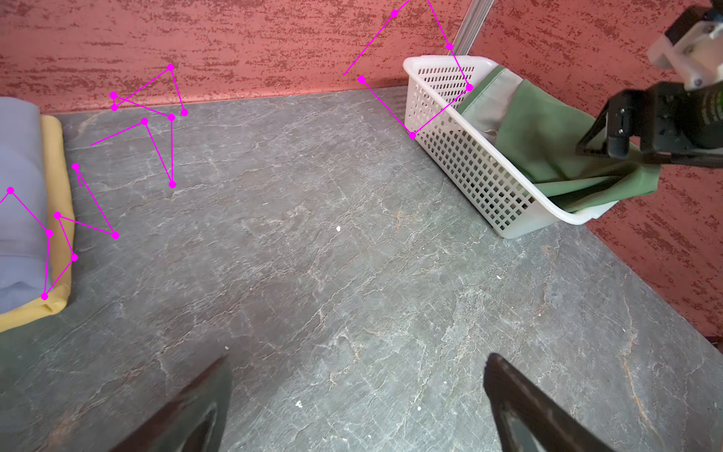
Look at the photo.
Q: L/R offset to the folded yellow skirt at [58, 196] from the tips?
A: left: 28.9 cm
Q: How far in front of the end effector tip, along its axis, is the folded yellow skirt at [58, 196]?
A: about 17.5 cm
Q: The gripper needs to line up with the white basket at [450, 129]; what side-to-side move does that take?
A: right: 14.7 cm
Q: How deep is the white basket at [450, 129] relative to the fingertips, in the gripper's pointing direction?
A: about 34.9 cm
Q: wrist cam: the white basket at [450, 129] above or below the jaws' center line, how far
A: up: 3.4 cm
